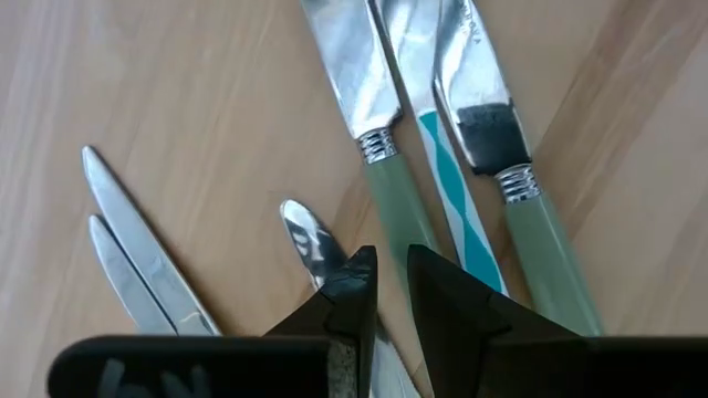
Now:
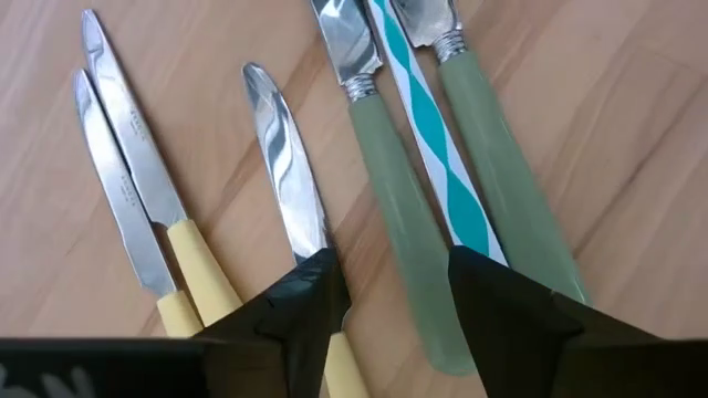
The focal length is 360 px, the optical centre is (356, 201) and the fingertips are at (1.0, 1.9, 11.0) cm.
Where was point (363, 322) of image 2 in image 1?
out of view
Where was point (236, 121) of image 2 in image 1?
[280, 259]
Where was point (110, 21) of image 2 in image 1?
[114, 158]
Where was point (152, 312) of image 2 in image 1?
out of view
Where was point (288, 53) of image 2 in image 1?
[333, 185]
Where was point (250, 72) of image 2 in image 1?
[288, 208]
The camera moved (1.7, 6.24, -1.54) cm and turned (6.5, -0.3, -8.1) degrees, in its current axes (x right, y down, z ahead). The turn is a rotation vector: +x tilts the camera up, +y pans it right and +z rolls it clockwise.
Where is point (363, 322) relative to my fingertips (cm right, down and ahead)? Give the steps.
Same point in image 1: out of view, so can't triangulate
Depth ≈ 12.4 cm
Right of the camera = (x − centre x) × depth / focal length = (363 − 356) × 12.4 / 360 = 0.2 cm
Down from the camera = (y − centre y) × depth / focal length = (322 − 201) × 12.4 / 360 = 4.2 cm
Offset = (right, down, depth) − fingertips = (0.2, 4.2, 12.4) − (1.0, 1.9, 11.0) = (-0.8, 2.3, 1.4) cm
Between the fingers? no
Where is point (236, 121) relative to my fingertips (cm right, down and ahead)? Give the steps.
Same point in image 1: (280, 259)
Lens distortion: small
Corrected for the turn = (280, 259) rotated by (-6.5, 0.3, 8.1) degrees = (270, 290)
Shift in y = 290 − 121 = 169 px
Pixels from centre = 290 − 201 = 89 px
Depth = (focal length × move down − pixels from centre × move ahead) / shift = (360 × 6.24 − 89 × (-1.54)) / 169 = (2246.4 − (-137.06)) / 169 = 2383.46 / 169 = 14.1 cm
Right of the camera = (x − centre x) × depth / focal length = (236 − 356) × 14.1 / 360 = -4.7 cm
Down from the camera = (y − centre y) × depth / focal length = (121 − 201) × 14.1 / 360 = -3.1 cm
Offset = (right, down, depth) − fingertips = (-4.7, -3.1, 14.1) − (1.0, 1.9, 11.0) = (-5.7, -5.0, 3.1) cm
Between the fingers? no
